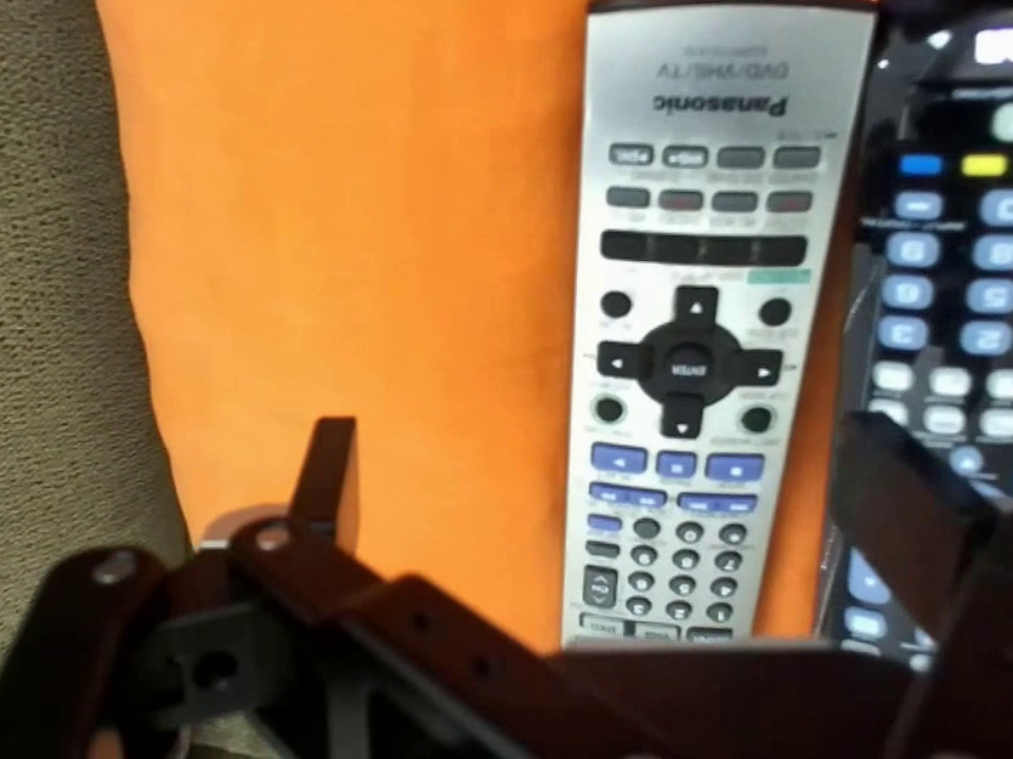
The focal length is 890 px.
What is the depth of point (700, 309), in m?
0.184
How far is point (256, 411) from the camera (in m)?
0.239
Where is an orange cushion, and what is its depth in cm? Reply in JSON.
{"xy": [345, 22], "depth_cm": 19.1}
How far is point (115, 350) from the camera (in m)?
0.346
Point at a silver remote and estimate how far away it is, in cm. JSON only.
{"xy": [723, 62], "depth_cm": 16.1}
